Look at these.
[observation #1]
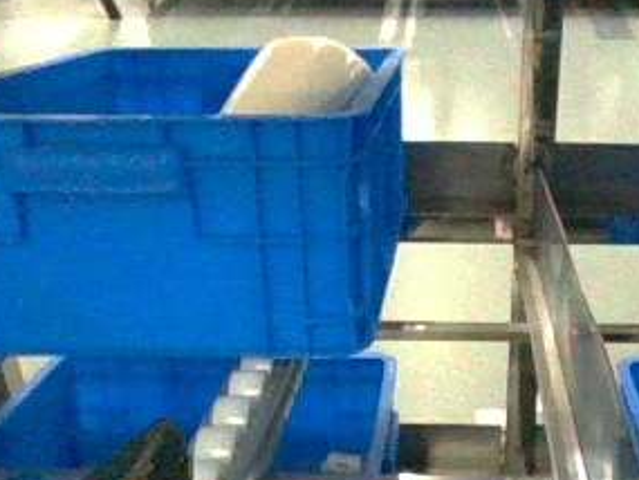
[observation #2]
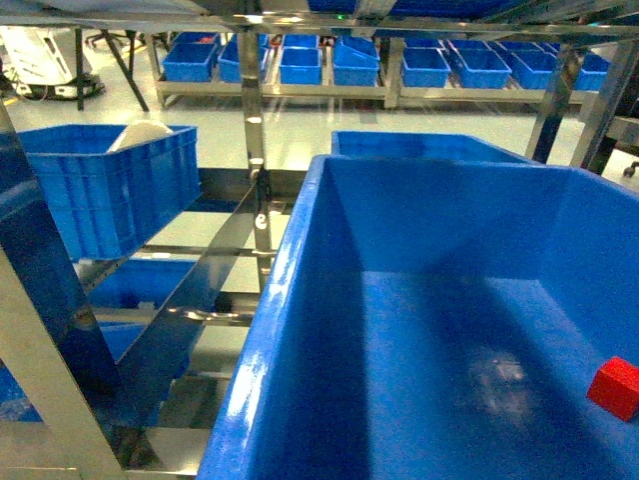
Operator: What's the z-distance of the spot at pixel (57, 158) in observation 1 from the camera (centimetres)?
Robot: 57.7 cm
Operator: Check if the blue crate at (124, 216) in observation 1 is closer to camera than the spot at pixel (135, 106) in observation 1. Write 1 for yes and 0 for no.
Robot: 1
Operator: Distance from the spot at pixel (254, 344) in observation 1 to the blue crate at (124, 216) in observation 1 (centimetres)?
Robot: 11.4 cm
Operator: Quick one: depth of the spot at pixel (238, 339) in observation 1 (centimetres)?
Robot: 61.2 cm
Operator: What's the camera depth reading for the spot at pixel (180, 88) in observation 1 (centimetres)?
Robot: 100.2 cm
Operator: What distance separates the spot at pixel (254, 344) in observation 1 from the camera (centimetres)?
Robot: 61.1 cm
